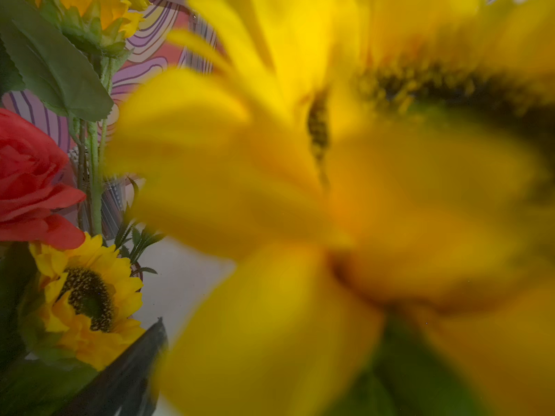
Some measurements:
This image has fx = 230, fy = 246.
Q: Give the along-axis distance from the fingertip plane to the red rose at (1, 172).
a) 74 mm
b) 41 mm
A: b)
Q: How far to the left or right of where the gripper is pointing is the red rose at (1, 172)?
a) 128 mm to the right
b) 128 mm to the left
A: b)
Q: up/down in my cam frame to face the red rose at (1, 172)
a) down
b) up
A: b)
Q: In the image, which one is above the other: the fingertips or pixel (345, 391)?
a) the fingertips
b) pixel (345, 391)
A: a)
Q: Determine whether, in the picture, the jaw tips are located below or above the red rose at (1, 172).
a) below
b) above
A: a)
